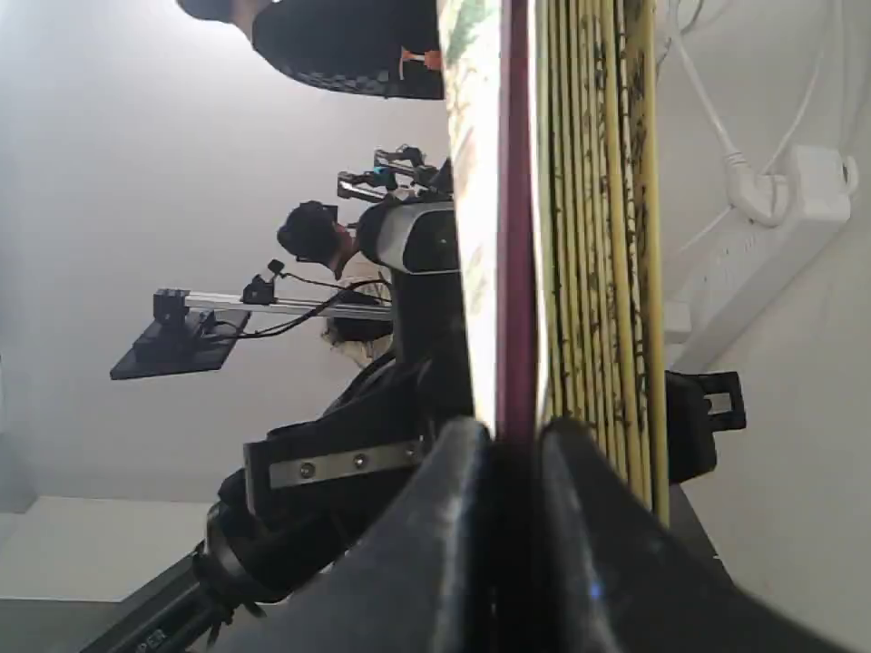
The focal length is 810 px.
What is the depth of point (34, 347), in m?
3.767
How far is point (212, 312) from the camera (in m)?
1.467
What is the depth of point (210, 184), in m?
3.465
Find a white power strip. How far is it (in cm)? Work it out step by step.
Location: (760, 255)
Opposite edges: (722, 229), (783, 287)
Apparent size = √((783 - 722)² + (287 - 229)²) = 84 px
Actual size ≈ 6.2 cm
Depth = focal length × actual size / apparent size = 810 × 6.2 / 84 = 59.8 cm
